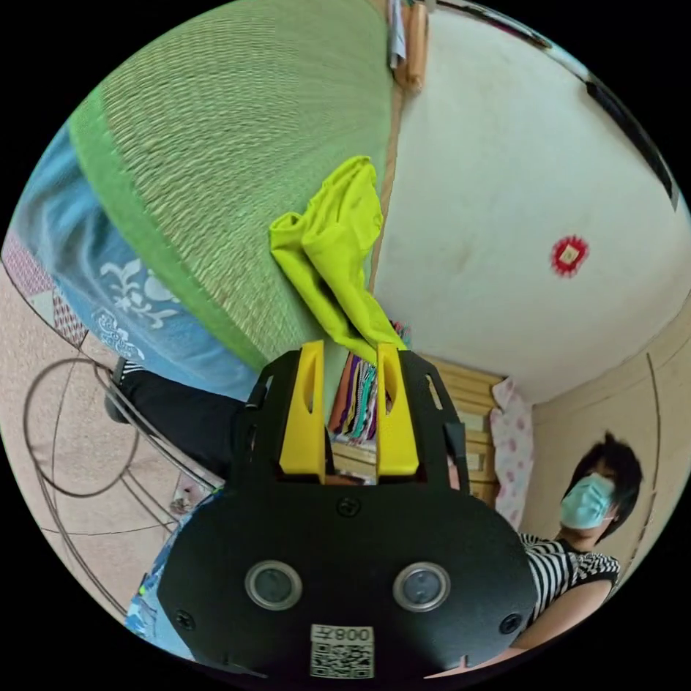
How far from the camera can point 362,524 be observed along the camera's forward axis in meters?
0.04

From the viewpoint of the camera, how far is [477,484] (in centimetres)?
158.5

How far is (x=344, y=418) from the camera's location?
967mm

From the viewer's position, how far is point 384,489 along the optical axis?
49 millimetres

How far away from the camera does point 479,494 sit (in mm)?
1522
